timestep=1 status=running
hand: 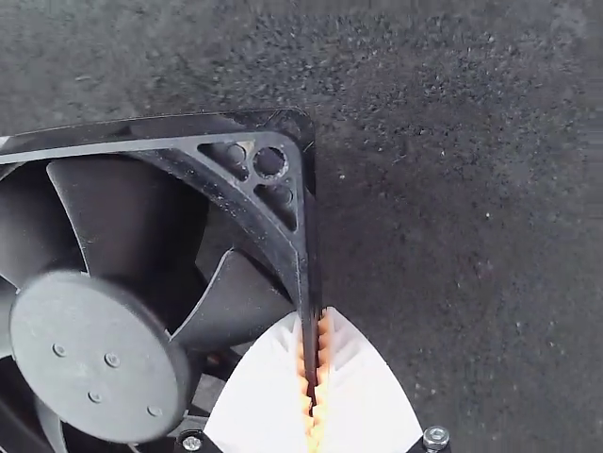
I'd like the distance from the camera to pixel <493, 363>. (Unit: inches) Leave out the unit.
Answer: 6.5
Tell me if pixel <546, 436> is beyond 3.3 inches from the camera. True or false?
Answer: true
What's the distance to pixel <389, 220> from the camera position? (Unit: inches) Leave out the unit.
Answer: 6.0
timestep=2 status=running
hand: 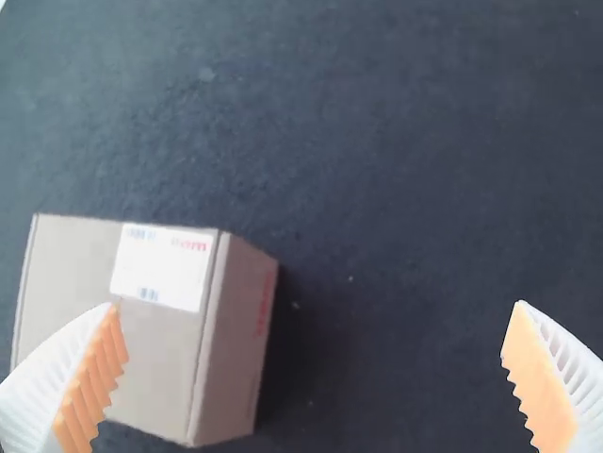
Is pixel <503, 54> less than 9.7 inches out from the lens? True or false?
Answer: false
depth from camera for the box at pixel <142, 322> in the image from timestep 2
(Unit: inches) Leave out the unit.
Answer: 11.7
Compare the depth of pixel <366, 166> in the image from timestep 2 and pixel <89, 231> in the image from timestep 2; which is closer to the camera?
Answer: pixel <89, 231> in the image from timestep 2
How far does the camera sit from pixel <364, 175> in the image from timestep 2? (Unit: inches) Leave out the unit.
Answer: 14.8
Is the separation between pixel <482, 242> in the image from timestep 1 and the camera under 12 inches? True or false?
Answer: true
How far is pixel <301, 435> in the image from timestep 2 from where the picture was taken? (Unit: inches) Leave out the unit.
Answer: 13.5
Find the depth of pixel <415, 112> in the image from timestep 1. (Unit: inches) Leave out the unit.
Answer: 5.5
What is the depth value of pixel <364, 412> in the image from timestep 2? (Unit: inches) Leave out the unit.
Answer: 13.2
